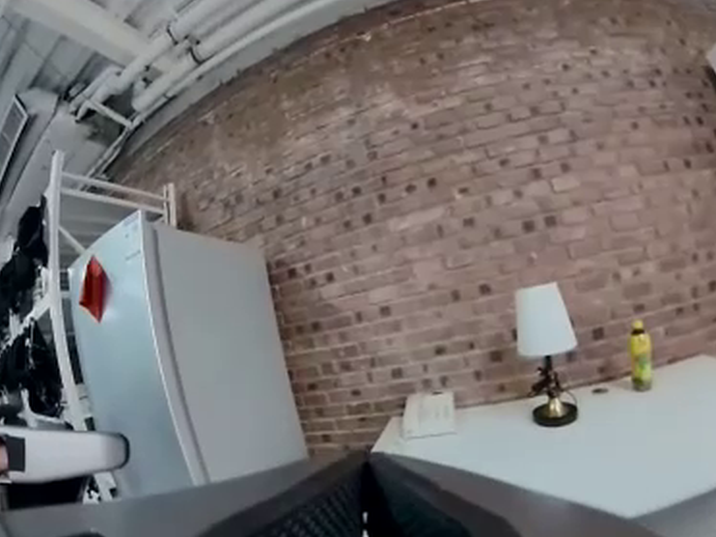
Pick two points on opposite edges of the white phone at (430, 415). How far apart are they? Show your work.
Physical size ≈ 16.0 cm
Opposite edges: (404, 415), (454, 415)
Size in pixels = 454 - 404 = 50 px
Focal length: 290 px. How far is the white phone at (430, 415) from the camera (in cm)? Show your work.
Depth = focal length * physical size / size in pixels = 290 * 16.0 / 50 = 92.8 cm
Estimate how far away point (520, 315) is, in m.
0.73
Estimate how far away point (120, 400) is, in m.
0.64
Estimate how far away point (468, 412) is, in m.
0.94
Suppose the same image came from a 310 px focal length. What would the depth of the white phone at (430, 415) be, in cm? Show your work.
Depth = focal length * physical size / size in pixels = 310 * 16.0 / 50 = 99.2 cm
